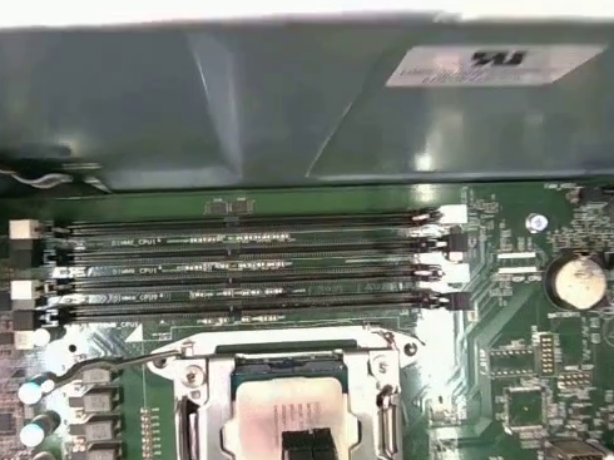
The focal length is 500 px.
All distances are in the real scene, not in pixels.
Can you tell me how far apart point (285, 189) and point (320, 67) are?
10.6cm

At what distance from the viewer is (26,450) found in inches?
6.74

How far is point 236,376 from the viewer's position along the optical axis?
0.576 feet

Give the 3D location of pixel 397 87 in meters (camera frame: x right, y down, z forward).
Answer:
(0.016, -0.025, 0.092)

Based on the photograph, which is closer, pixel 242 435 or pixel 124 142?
pixel 124 142

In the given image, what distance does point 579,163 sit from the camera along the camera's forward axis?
17.9 centimetres

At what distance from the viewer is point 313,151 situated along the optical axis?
5.51 inches

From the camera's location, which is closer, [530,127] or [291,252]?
[530,127]

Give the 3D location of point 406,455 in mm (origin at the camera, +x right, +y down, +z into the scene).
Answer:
(38, 86, 187)

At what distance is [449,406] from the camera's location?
0.624 feet

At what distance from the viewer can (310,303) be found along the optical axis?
0.18m

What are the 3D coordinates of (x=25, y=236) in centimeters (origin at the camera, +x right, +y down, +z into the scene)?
(-9.4, 0.2, 16.0)

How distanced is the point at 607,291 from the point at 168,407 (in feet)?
0.58

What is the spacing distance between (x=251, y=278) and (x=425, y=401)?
82 millimetres

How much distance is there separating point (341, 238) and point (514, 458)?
0.11 meters

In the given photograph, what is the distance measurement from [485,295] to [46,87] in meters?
0.17

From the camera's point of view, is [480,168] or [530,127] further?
[480,168]

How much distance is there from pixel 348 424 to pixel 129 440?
0.08 meters

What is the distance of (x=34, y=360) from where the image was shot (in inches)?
6.85

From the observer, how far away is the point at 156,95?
0.10 metres

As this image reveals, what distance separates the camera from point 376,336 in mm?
186
